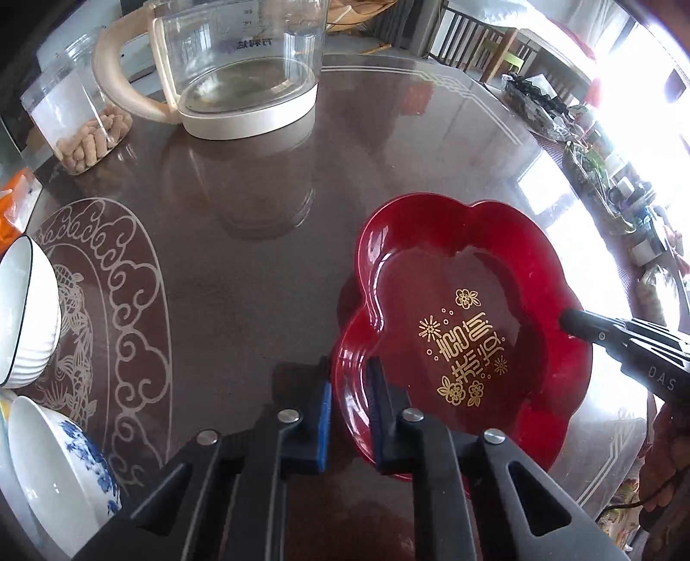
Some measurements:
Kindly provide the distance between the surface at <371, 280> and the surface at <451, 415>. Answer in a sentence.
I'd say 9.0 cm.
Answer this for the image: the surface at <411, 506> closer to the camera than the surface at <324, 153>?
Yes.
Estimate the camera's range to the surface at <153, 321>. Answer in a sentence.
Its depth is about 13.1 cm.
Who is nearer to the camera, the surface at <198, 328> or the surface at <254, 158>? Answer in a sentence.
The surface at <198, 328> is closer to the camera.
